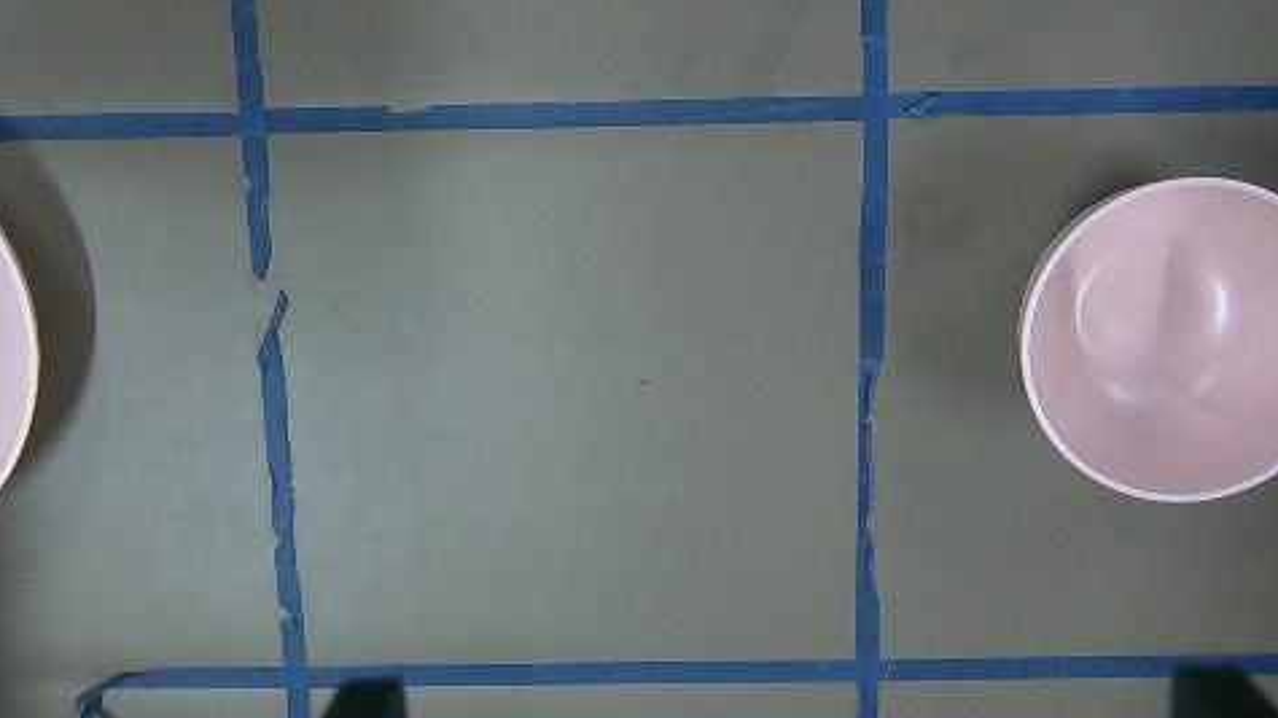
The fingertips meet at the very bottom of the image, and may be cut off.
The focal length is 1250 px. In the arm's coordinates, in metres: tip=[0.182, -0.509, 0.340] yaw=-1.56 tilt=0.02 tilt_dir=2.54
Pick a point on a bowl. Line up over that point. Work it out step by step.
Bowl: pixel (1187, 329)
Where the gripper would land: (735, 293)
Error right in the picture ≈ 0.180 m
Error up in the picture ≈ -0.019 m
Picture right, in the arm's axes = (cos(yaw), sin(yaw)) = (cos(-1.56), sin(-1.56)) = (0.011, -1.000)
Picture up, in the arm's axes = (-sin(yaw), cos(yaw)) = (1.000, 0.011)
Move = error right · picture right + error up · picture up = 0.180 · (0.011, -1.000) + (-0.019) · (1.000, 0.011) = (-0.017, -0.180) m
New position = tip + move = (0.182, -0.509) + (-0.017, -0.180) = (0.165, -0.689) m
Distance to move = √((-0.017)² + (-0.180)²) = 0.181 m
Lined up already (within 0.02 m)? 0.181 ≥ 0.02, so no
